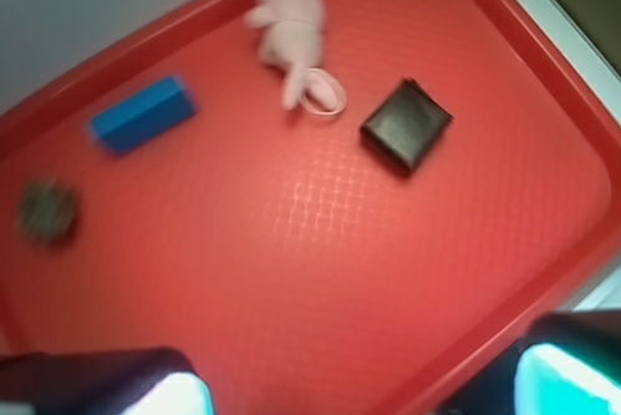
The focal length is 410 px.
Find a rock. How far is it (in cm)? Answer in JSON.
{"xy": [47, 213], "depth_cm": 25.3}
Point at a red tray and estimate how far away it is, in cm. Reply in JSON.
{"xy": [589, 141], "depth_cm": 30.9}
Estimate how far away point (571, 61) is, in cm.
32.7
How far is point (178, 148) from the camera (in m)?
0.28
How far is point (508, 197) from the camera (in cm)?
29.8
